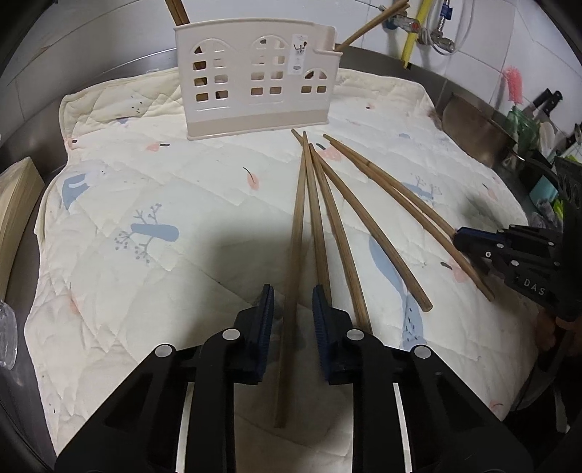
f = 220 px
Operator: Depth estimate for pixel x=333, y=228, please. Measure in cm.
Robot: about 16.7 centimeters
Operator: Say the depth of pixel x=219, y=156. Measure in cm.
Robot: about 21.3 centimeters
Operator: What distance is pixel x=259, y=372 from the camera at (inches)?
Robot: about 2.6 inches
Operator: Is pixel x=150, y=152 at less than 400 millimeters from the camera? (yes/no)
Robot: yes
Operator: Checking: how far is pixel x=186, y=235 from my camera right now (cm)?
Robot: about 15.1 centimeters
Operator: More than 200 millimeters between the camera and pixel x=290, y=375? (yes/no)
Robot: no
